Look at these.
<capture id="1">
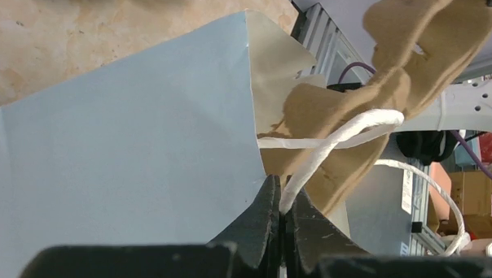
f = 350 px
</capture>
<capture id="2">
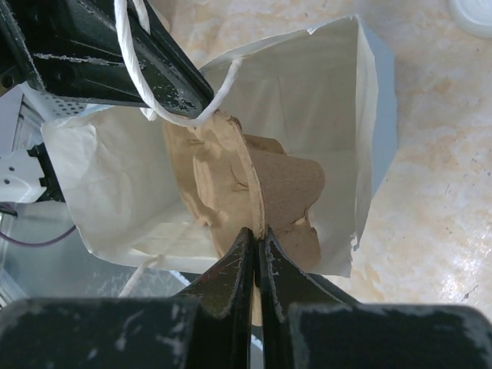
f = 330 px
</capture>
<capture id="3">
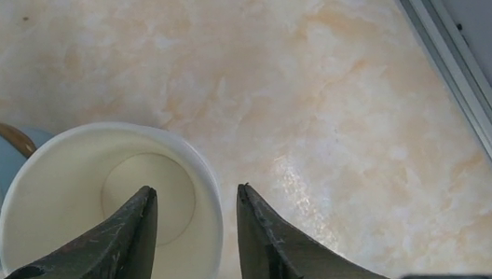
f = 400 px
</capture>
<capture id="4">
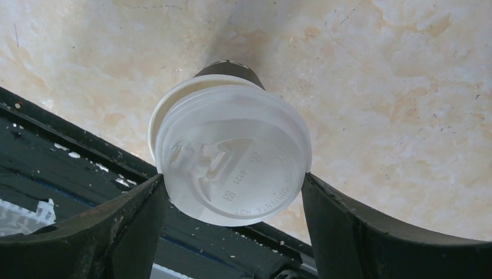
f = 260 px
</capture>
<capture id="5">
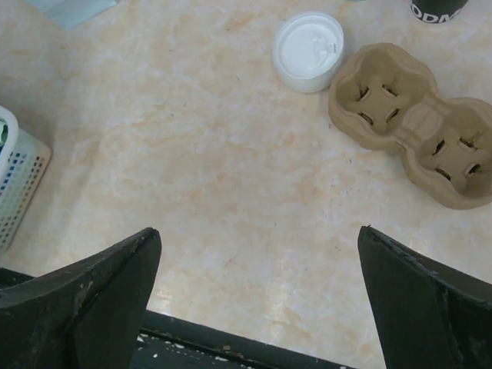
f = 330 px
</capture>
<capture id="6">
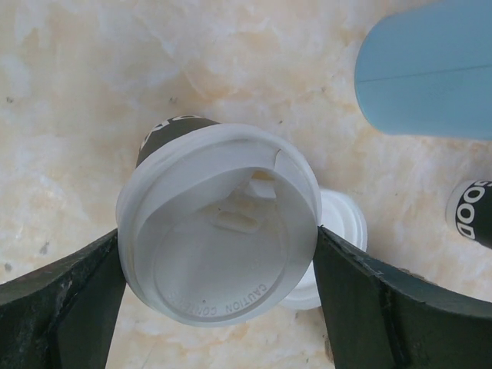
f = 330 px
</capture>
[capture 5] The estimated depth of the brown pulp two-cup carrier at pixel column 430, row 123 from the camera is 34.2 cm.
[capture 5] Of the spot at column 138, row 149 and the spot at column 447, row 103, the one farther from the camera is the spot at column 138, row 149.
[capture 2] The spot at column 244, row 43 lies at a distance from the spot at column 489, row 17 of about 29.3 cm.
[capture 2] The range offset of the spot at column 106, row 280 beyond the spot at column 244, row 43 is 20.5 cm.
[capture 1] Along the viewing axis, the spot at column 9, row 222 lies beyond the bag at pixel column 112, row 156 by 5.9 cm.
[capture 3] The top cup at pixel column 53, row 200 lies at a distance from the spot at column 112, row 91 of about 17.6 cm.
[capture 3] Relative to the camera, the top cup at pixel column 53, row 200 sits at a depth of 18.7 cm.
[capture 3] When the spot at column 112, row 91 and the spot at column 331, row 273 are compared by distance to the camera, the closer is the spot at column 331, row 273.
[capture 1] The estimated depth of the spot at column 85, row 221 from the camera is 21.7 cm.
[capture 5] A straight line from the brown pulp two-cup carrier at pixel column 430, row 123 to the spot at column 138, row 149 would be 41.3 cm long.
